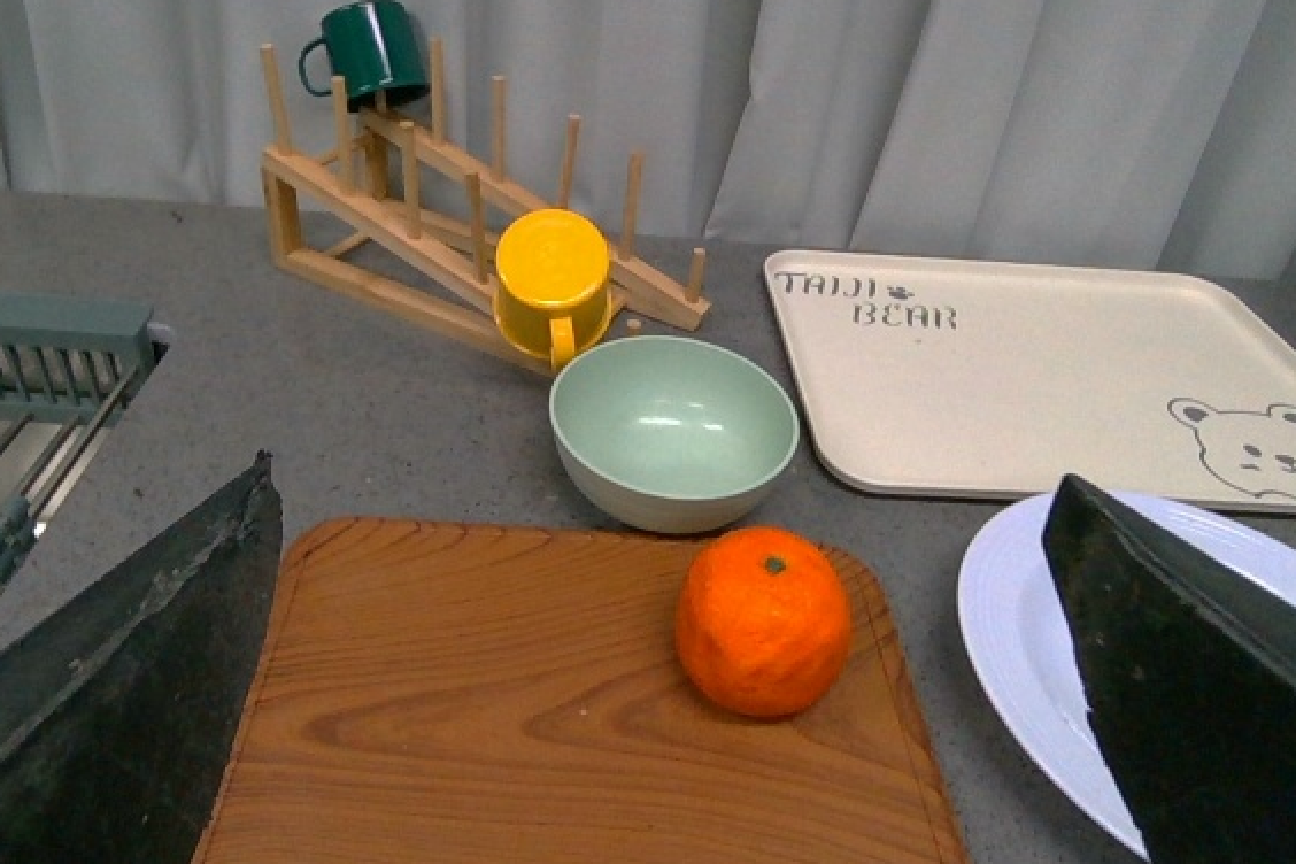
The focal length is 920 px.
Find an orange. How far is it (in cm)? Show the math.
Pixel: (764, 623)
Edges: (762, 527), (762, 720)
Span in pixels = 720 - 527 = 193 px
Physical span ≈ 8.0 cm
Distance from the camera = focal length * physical span / span in pixels = 920 * 8.0 / 193 = 38.1 cm
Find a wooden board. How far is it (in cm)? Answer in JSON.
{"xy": [481, 688], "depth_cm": 40.8}
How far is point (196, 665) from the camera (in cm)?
8.0
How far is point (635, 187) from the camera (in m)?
0.658
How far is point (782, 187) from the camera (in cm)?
76.6
